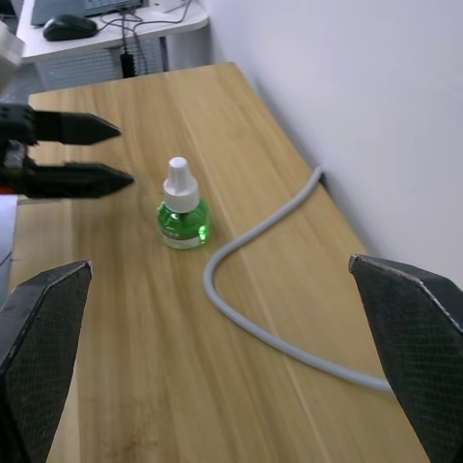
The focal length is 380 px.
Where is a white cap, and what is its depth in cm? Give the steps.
Position in the image: (181, 190)
Edge pixels: (181, 157), (181, 212)
Apparent size = 212 - 157 = 55 px
True size ≈ 4.3 cm
Depth = focal length * true size / apparent size = 380 * 4.3 / 55 = 29.7 cm
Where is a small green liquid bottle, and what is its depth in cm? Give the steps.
Position in the image: (183, 216)
Edge pixels: (183, 158), (183, 248)
Apparent size = 248 - 158 = 90 px
True size ≈ 7.3 cm
Depth = focal length * true size / apparent size = 380 * 7.3 / 90 = 30.8 cm
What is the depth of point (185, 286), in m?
0.284
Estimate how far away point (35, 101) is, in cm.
48.6
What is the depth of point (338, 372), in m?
0.239
